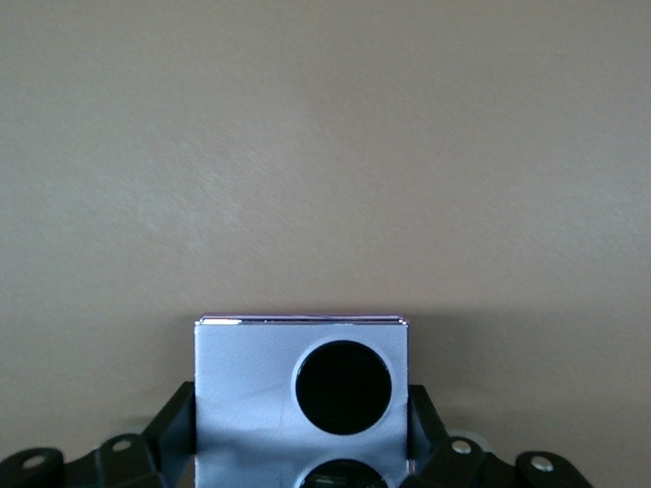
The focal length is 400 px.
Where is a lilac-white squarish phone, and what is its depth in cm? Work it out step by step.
Pixel: (301, 402)
Endpoints: (196, 401), (407, 401)
Apparent span = 407 − 196 = 211 px
True span ≈ 7.0 cm
Distance = focal length × true span / apparent span = 400 × 7.0 / 211 = 13.3 cm
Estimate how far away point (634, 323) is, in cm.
17.1
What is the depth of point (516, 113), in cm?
17.1
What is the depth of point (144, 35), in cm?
16.0
